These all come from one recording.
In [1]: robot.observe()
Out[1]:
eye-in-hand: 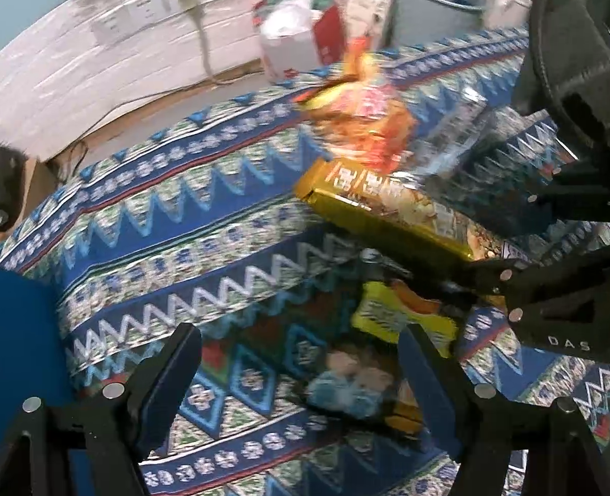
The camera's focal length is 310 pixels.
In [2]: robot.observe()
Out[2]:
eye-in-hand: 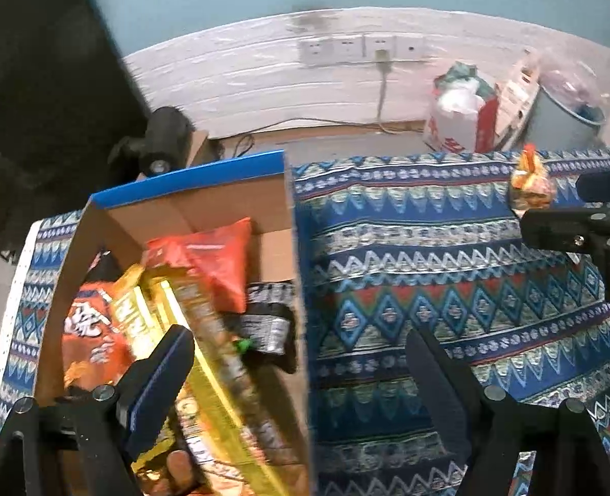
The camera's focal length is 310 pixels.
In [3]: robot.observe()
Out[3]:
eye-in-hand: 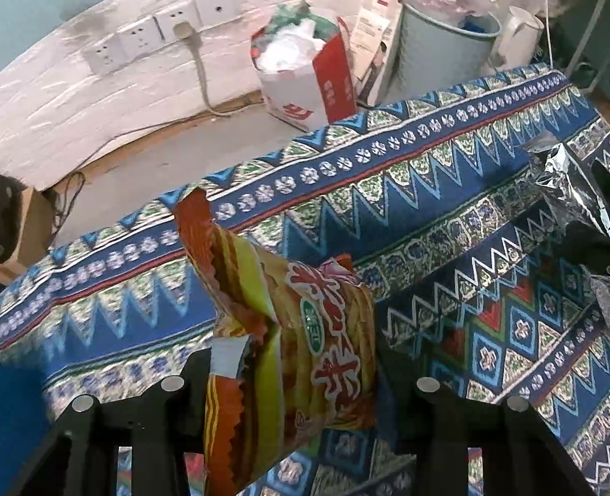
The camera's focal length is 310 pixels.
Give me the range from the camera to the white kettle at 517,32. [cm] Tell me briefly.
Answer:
The range from the camera to the white kettle at 517,32 is 56.6 centimetres.
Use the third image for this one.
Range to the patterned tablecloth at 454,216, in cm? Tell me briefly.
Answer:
The range from the camera to the patterned tablecloth at 454,216 is 20.7 centimetres.
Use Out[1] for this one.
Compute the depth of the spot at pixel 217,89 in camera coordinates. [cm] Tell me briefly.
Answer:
The z-distance from the camera to the spot at pixel 217,89 is 73.3 centimetres.
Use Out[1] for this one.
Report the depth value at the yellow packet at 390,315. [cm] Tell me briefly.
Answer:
The range from the camera to the yellow packet at 390,315 is 15.7 centimetres.
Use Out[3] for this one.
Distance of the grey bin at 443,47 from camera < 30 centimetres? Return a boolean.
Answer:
false
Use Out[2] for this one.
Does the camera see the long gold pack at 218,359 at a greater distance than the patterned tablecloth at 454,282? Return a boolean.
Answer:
false
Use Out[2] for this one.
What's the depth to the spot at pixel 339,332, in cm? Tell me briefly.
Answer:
The spot at pixel 339,332 appears at a camera distance of 26.9 centimetres.
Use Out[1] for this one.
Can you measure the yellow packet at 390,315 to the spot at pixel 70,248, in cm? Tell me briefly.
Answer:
Straight-line distance, the yellow packet at 390,315 to the spot at pixel 70,248: 22.6 centimetres.
